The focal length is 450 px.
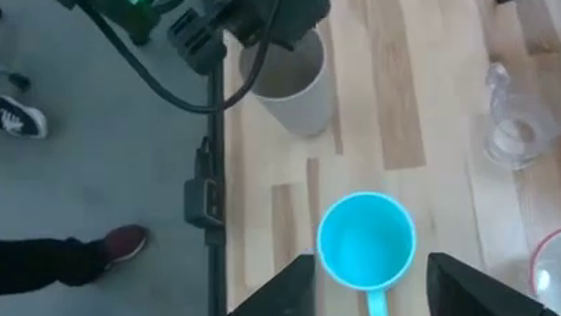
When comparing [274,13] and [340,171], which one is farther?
[340,171]

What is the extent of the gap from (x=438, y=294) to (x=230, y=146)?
1.552ft

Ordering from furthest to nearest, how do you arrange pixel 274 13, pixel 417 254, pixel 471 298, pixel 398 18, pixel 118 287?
pixel 118 287
pixel 398 18
pixel 417 254
pixel 274 13
pixel 471 298

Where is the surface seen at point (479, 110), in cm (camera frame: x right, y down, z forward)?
(22.3, -5.4, 48.6)

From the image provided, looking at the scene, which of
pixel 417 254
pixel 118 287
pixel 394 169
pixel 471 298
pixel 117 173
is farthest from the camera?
pixel 117 173

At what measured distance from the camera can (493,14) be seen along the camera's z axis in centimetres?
52.2

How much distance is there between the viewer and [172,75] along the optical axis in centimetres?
168.1

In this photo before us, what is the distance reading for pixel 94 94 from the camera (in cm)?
175.1

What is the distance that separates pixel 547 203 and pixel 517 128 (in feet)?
0.288

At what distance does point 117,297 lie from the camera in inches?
56.34

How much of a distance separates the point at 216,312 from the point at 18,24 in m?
1.930

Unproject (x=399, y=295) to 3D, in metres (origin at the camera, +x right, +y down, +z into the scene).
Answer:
(0.122, 0.141, 0.440)

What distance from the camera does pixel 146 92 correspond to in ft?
5.565

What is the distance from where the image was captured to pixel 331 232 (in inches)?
16.06

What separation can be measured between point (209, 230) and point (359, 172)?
0.593 ft

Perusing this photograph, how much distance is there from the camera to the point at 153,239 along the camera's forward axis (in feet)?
4.841

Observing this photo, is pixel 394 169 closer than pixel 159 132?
Yes

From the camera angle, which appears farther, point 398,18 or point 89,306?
point 89,306

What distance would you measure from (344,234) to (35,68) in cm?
181.3

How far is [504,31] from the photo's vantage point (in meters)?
0.511

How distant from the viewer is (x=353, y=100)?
532 mm

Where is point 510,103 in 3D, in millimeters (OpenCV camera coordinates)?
(255, -61, 479)

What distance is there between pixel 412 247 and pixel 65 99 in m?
1.703
